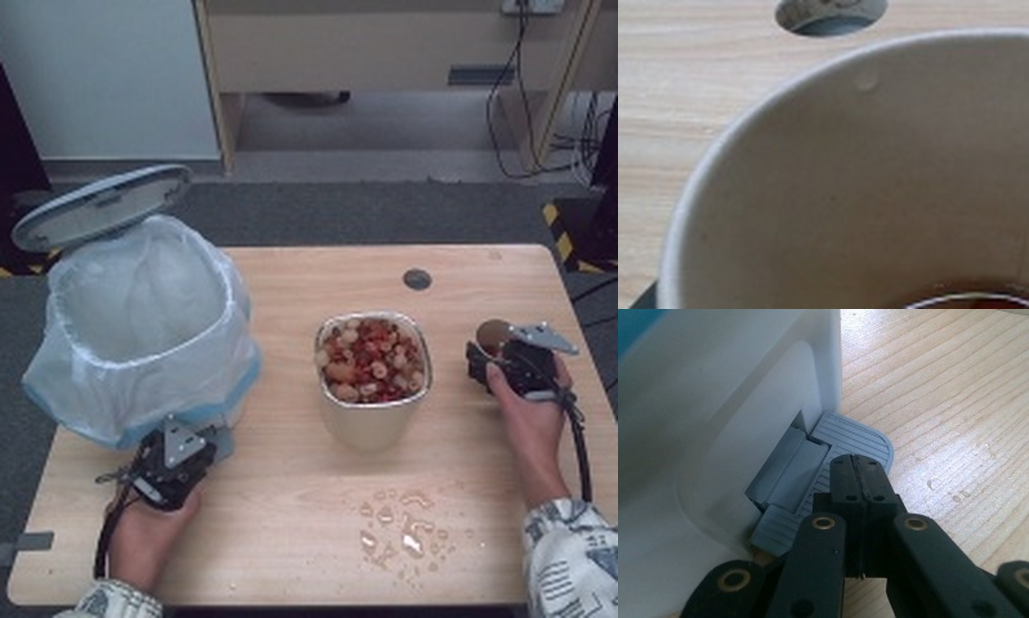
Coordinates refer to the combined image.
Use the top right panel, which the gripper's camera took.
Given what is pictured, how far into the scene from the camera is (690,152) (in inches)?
8.42

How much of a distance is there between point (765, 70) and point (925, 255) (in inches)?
5.48

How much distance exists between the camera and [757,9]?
0.29 meters

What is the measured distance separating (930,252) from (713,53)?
0.536ft

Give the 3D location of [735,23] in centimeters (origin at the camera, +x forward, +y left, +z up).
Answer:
(27.9, 3.7, 5.7)

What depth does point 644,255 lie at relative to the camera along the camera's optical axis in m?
0.18

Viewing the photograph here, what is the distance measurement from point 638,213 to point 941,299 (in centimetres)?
10.4

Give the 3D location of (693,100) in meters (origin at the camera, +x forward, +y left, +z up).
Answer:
(0.238, 0.047, 0.019)

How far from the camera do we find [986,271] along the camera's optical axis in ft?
0.43

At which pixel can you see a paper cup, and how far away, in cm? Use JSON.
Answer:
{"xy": [999, 227], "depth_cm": 12.1}

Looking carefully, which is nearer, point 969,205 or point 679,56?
point 969,205

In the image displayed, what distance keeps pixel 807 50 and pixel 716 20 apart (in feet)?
0.17

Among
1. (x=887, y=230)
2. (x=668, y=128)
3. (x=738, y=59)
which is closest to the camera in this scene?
(x=887, y=230)

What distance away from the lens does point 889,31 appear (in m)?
0.26

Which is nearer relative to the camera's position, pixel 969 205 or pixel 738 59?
pixel 969 205

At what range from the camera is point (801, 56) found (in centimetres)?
25.1

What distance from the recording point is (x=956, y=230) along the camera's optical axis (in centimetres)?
12.2

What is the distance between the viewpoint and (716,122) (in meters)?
0.23
